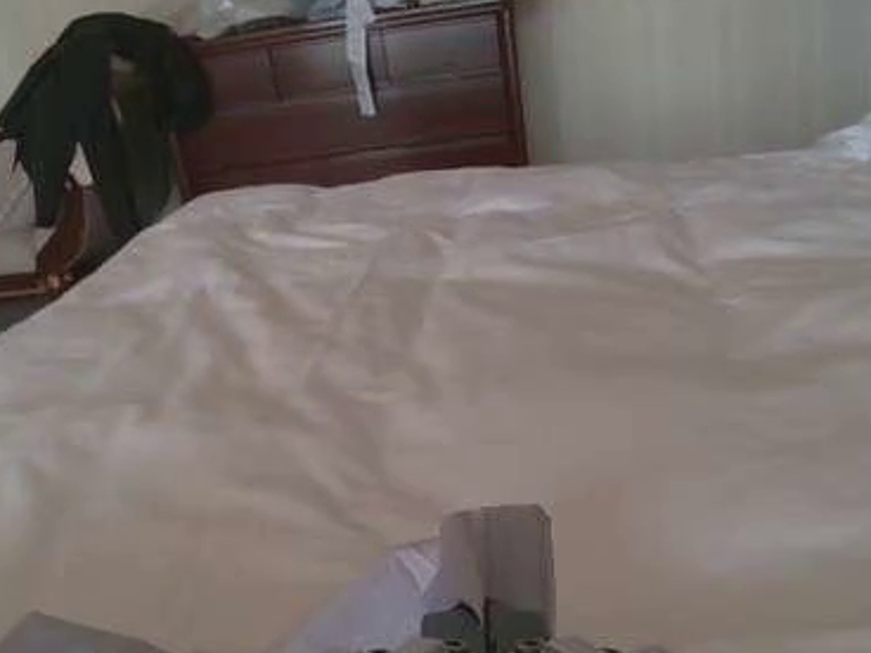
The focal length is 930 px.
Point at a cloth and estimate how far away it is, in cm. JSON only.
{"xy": [60, 110], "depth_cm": 273.7}
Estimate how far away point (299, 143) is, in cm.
302.5
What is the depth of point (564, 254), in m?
1.032
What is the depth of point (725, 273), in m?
0.913
